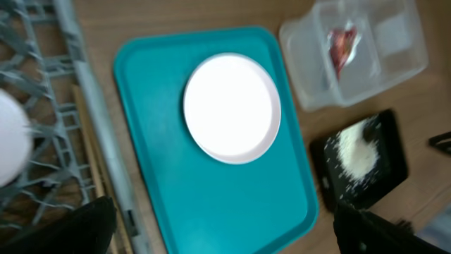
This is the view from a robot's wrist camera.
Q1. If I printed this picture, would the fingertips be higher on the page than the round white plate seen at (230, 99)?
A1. No.

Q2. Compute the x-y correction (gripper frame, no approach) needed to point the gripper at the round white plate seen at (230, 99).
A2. 8 mm right, then 61 mm down.

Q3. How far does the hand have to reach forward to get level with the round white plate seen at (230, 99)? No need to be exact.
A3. 317 mm.

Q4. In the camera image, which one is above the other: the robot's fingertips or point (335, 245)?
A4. The robot's fingertips.

